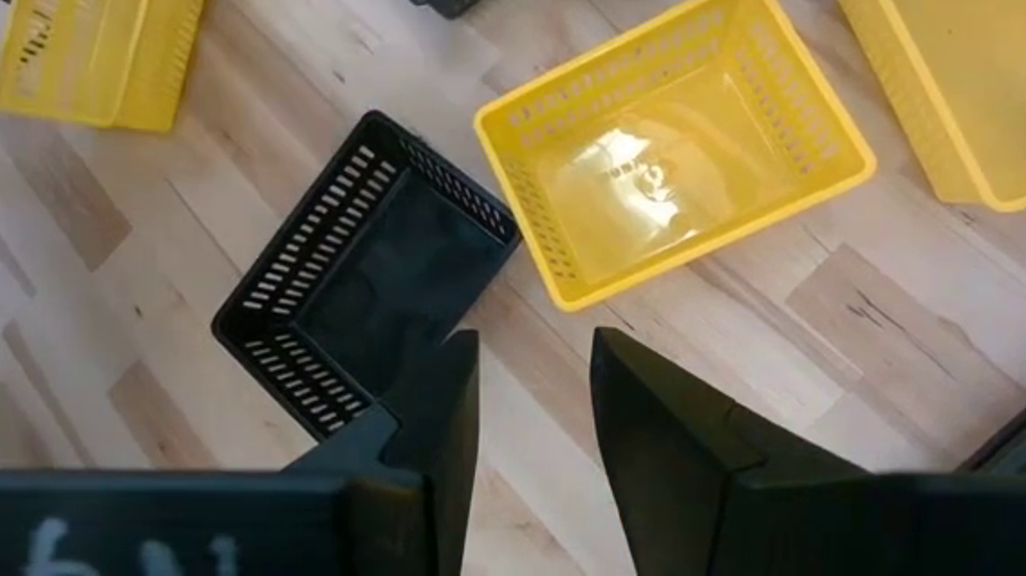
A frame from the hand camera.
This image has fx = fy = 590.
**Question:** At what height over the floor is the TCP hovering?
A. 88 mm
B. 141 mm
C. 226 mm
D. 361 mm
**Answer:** C.

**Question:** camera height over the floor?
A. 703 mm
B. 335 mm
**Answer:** B.

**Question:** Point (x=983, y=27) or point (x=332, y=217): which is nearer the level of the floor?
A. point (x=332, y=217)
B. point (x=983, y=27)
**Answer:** B.

